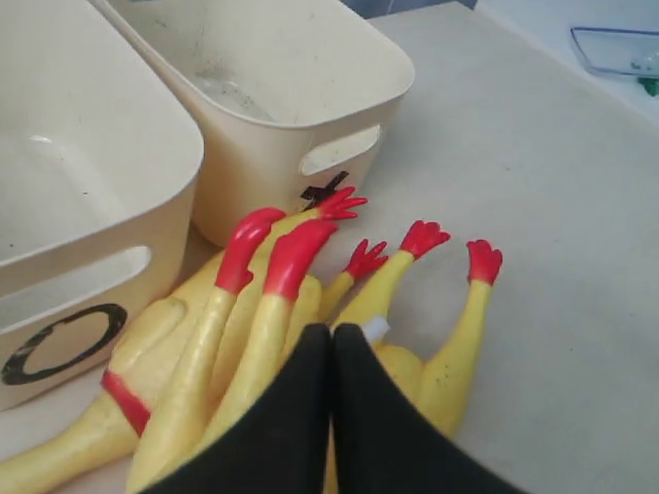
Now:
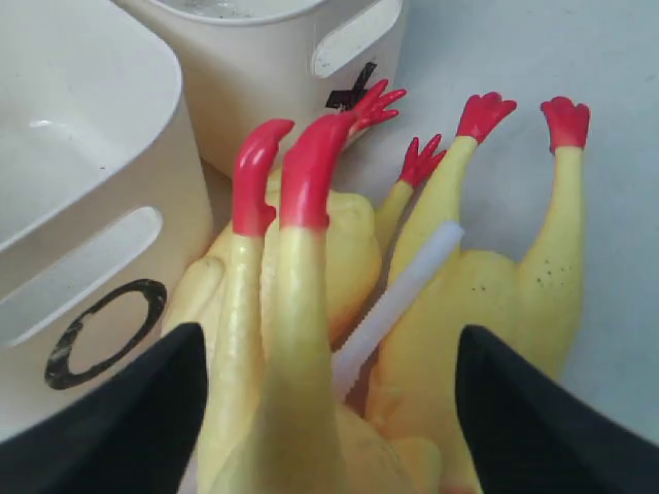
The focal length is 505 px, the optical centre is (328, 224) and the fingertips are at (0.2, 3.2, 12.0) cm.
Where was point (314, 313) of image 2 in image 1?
[273, 362]
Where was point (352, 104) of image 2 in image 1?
[321, 198]
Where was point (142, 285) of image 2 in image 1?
[110, 309]
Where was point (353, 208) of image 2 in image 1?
[307, 287]
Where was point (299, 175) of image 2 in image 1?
[286, 258]
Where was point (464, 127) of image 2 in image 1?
[407, 243]
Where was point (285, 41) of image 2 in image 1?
[285, 144]
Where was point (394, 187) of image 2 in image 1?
[339, 276]
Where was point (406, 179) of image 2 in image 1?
[350, 271]
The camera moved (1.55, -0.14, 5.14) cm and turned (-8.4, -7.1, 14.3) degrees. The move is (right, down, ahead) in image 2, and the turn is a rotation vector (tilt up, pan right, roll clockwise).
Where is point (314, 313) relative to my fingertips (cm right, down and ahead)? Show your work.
Same point in image 1: (273, 362)
Lens distortion: small
Corrected for the turn = (273, 362) rotated by (8.4, 7.1, -14.3) degrees = (362, 287)
Shift in x = 362 - 314 = 48 px
Pixels from centre = 362 - 328 = 34 px
Depth = (focal length * move right - pixels from centre * move ahead) / shift = (505 * 1.55 - 34 * 5.14) / 48 = (782.75 - 174.76) / 48 = 607.99 / 48 = 12.7 cm
Right of the camera = (x - centre x) * depth / focal length = (314 - 328) * 12.7 / 505 = -0.4 cm
Down from the camera = (y - centre y) * depth / focal length = (313 - 224) * 12.7 / 505 = 2.2 cm
Offset = (right, down, depth) - fingertips = (-0.4, 2.2, 12.7) - (0.2, 3.2, 12.0) = (-0.6, -1.0, 0.7) cm
If I closed now, would that point be between the fingertips? maybe
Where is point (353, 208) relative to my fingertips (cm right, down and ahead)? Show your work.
Same point in image 1: (307, 287)
Lens distortion: small
Corrected for the turn = (307, 287) rotated by (8.4, 7.1, -14.3) degrees = (376, 209)
Shift in x = 376 - 353 = 23 px
Pixels from centre = 376 - 328 = 48 px
Depth = (focal length * move right - pixels from centre * move ahead) / shift = (505 * 1.55 - 48 * 5.14) / 23 = (782.75 - 246.72) / 23 = 536.03 / 23 = 23.3 cm
Right of the camera = (x - centre x) * depth / focal length = (353 - 328) * 23.3 / 505 = 1.2 cm
Down from the camera = (y - centre y) * depth / focal length = (208 - 224) * 23.3 / 505 = -0.7 cm
Offset = (right, down, depth) - fingertips = (1.2, -0.7, 23.3) - (0.2, 3.2, 12.0) = (1.0, -3.9, 11.3) cm
If I closed now, would that point be between the fingertips? no
